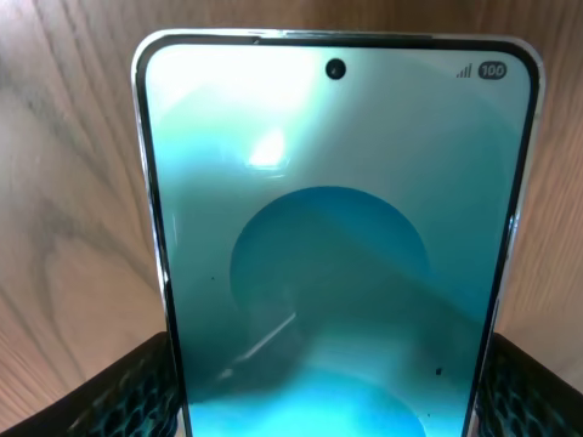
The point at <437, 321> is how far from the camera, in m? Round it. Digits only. 0.08
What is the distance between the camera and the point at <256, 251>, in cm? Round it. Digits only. 8
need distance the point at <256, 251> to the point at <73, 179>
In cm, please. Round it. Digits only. 15
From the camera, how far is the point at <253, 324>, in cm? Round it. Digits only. 9
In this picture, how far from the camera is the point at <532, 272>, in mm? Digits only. 311
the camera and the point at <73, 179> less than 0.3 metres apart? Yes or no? yes
